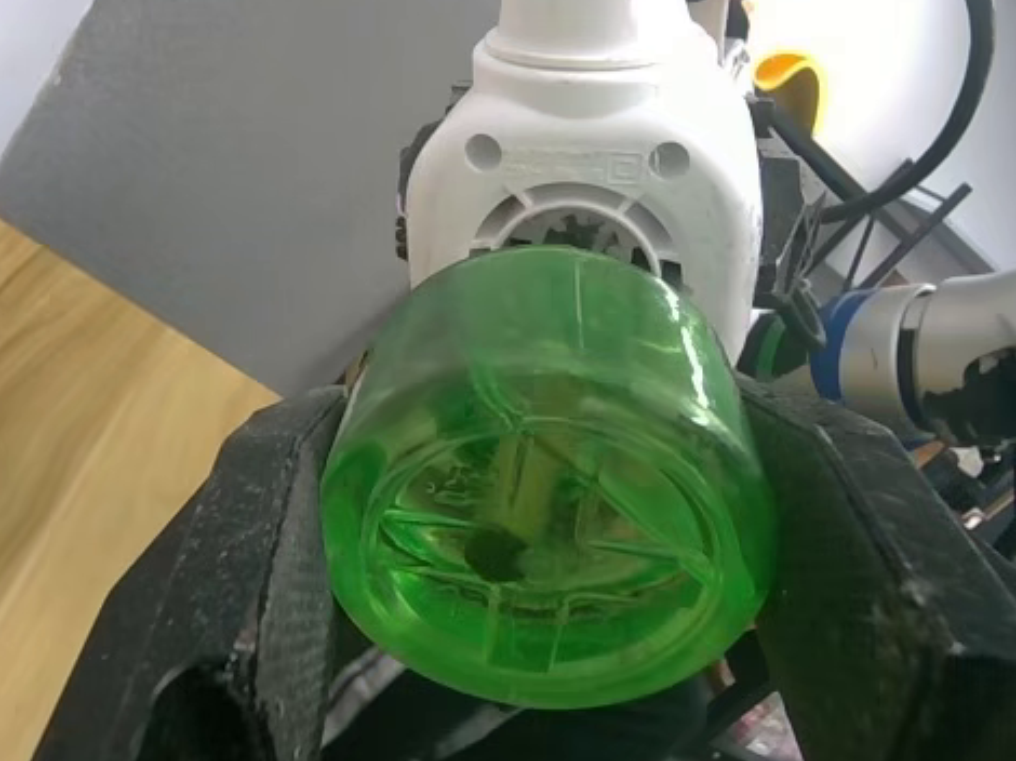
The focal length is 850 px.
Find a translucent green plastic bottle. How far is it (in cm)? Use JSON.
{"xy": [547, 509], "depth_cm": 8.5}
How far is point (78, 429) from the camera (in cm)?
47.1
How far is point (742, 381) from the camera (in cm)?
9.7
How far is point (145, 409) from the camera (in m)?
0.520
